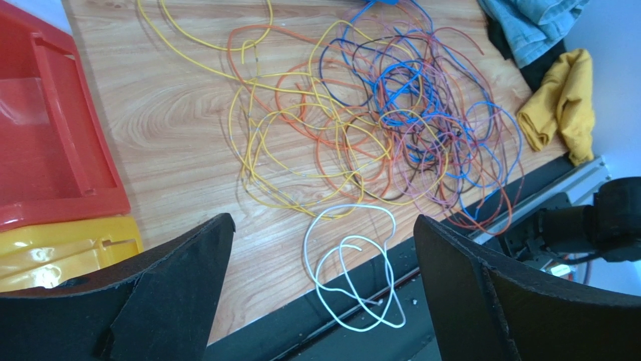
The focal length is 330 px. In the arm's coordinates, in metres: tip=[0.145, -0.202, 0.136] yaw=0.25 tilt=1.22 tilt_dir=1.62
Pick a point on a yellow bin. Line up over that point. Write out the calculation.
Yellow bin: pixel (38, 264)
Where the gripper would land: (245, 248)
Gap right in the image ≈ -0.121 m
Gap up in the image ≈ -0.018 m
Image right, in the arm's axes = (cos(yaw), sin(yaw)) = (cos(0.25), sin(0.25)) = (0.969, 0.247)
Image up, in the arm's axes = (-sin(yaw), cos(yaw)) = (-0.247, 0.969)
Move = gap right × image right + gap up × image up = -0.121 × (0.969, 0.247) + (-0.018) × (-0.247, 0.969) = (-0.113, -0.047) m
New position = tip + move = (0.145, -0.202) + (-0.113, -0.047) = (0.032, -0.249) m
Length of the move = √((-0.113)² + (-0.047)²) = 0.122 m
Lined up before moving (within 0.02 m)? 0.122 ≥ 0.02, so no
